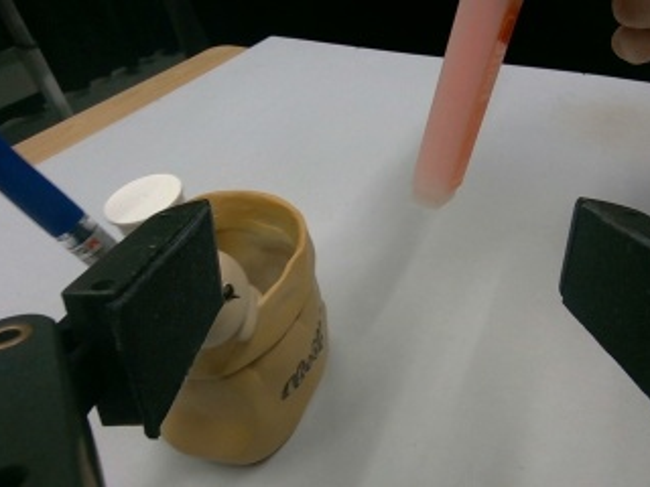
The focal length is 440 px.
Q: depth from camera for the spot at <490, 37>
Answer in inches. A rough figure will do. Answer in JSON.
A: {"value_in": 5}
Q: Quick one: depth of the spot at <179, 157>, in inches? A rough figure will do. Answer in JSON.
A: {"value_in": 14}
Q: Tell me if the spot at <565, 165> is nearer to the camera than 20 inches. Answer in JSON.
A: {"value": true}
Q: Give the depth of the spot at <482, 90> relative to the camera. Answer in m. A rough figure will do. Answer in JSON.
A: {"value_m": 0.15}
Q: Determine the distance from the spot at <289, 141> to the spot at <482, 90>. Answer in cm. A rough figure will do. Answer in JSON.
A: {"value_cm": 24}
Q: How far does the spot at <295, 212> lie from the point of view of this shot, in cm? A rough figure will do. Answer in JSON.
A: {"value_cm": 17}
